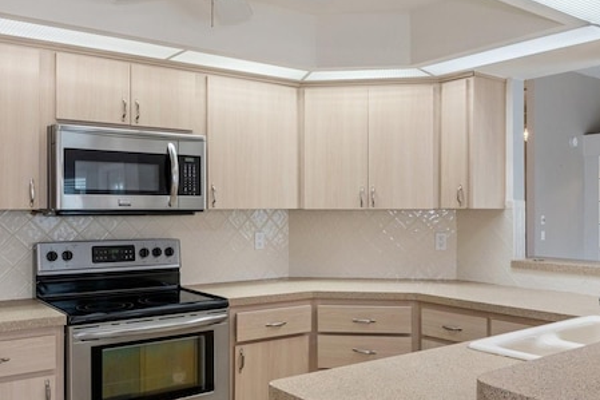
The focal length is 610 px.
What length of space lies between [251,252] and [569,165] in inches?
170

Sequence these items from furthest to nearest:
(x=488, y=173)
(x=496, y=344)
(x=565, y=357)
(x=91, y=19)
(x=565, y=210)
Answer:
(x=565, y=210) → (x=488, y=173) → (x=91, y=19) → (x=496, y=344) → (x=565, y=357)

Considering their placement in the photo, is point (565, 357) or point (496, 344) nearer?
point (565, 357)

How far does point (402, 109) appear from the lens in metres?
3.66

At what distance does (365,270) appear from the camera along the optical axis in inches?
156

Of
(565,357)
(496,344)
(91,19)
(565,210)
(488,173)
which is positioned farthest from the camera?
(565,210)

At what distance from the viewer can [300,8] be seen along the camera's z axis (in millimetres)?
3462

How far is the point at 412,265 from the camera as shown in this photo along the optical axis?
156 inches

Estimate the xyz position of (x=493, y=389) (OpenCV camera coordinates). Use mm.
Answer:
(320, 313, 980)

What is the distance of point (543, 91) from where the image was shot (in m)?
6.32

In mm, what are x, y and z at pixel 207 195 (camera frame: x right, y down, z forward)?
(-511, -21, 3410)

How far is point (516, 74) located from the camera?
3.60 meters

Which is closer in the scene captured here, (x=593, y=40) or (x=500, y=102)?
(x=593, y=40)

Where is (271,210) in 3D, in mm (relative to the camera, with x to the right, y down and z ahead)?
(-182, 71, 4011)

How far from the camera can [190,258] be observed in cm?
365

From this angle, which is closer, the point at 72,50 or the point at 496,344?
the point at 496,344

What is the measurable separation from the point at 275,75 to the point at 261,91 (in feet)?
0.42

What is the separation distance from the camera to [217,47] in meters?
3.15

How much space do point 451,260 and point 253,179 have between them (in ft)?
4.65

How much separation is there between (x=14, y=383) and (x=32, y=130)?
114 cm

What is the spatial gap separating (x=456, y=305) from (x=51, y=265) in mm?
2082

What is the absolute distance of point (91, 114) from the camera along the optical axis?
3059 millimetres

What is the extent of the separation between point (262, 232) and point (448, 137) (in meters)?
1.33
